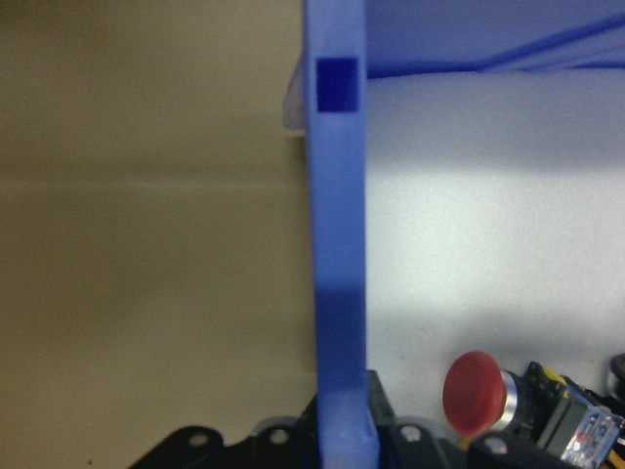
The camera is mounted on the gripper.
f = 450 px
What distance is point column 214, row 54 from the camera at?
22.4 cm
Checking: how far is point column 214, row 54 from point column 149, row 20?
3.4 cm
Distance from point column 171, row 18 to point column 159, row 20?
0.6 cm
Can you tell how far point column 171, row 18 is from the camera?
22.0 cm
Camera-to-point column 149, row 20 range?
22.0 cm
How far does the camera sit from point column 159, row 20?
22.0 cm
